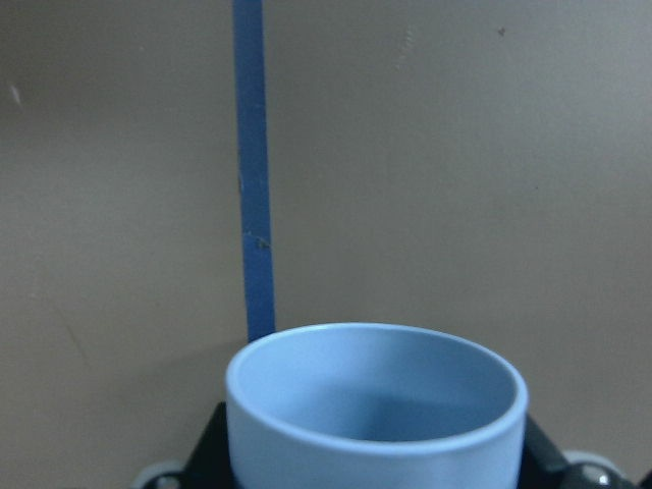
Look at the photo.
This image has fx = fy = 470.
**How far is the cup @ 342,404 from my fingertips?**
0.014 m

